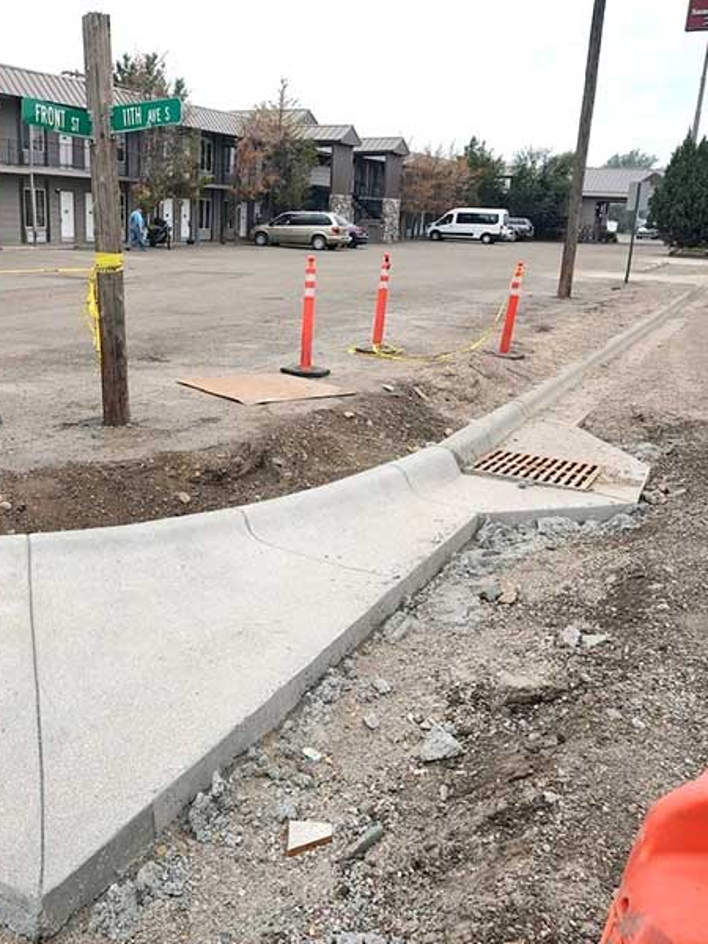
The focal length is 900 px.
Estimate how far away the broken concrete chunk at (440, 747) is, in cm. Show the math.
Opposite edges: (418, 749), (463, 749)
Physical size ≈ 17.2 cm
Apparent size = 463 - 418 = 45 px
Distance = focal length · physical size / apparent size = 900 · 17.2 / 45 = 344.0 cm
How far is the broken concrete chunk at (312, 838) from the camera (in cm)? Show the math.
Opposite edges: (286, 837), (332, 837)
Physical size ≈ 15.5 cm
Apparent size = 332 - 286 = 46 px
Distance = focal length · physical size / apparent size = 900 · 15.5 / 46 = 303.3 cm
